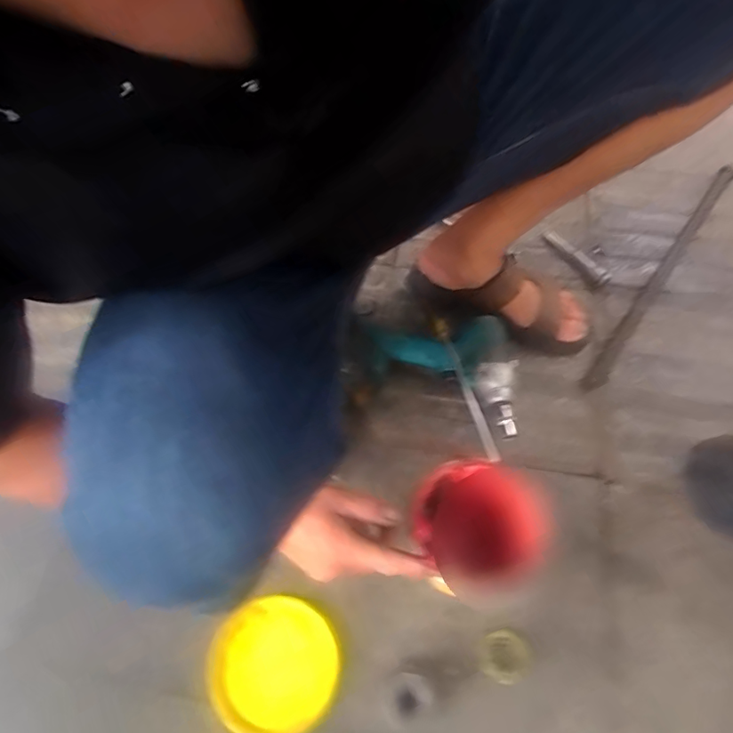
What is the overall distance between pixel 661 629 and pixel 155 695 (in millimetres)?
522

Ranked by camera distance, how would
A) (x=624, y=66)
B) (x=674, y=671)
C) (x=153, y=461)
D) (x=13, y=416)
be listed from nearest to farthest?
(x=153, y=461)
(x=13, y=416)
(x=624, y=66)
(x=674, y=671)

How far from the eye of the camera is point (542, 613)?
1.689 feet

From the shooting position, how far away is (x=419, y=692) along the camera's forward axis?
14.57 inches

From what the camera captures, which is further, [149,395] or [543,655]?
[543,655]

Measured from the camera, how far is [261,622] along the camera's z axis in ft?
1.726

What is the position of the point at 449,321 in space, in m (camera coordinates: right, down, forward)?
(0.107, -0.058, 0.649)

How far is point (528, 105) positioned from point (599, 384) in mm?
371

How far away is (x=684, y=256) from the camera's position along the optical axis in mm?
774

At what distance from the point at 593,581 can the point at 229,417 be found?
46.5 centimetres

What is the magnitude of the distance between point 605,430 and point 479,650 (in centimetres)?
30.1

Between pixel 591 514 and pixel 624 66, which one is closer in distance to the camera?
pixel 624 66

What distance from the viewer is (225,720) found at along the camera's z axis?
0.471 meters

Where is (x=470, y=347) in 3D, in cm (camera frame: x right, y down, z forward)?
(13.1, -2.4, 63.6)

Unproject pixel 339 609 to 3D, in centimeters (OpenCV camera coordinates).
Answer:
(-2.8, 24.9, 51.4)

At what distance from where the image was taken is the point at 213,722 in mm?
486

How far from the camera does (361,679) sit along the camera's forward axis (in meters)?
0.487

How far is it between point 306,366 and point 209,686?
38.0 cm

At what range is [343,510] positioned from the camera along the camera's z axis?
43.6 cm

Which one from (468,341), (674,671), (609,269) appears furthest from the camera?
(609,269)

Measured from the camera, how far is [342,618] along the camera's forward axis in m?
0.511

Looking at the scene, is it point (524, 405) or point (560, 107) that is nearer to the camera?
point (560, 107)

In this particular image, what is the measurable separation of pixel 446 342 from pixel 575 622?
337mm
